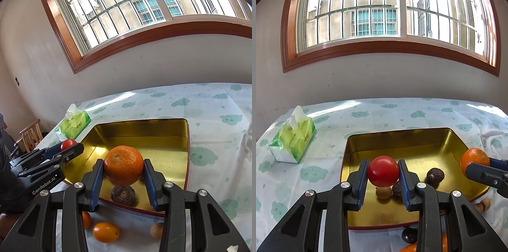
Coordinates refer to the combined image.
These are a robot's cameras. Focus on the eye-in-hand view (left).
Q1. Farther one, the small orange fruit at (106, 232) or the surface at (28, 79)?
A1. surface at (28, 79)

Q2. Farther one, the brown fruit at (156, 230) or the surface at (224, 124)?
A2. surface at (224, 124)

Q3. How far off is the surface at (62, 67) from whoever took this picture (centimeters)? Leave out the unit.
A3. 84.6

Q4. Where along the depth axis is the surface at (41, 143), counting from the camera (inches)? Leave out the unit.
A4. 20.4

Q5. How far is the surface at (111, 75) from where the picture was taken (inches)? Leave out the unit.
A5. 28.4

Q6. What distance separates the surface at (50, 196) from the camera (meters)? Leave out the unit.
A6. 0.061

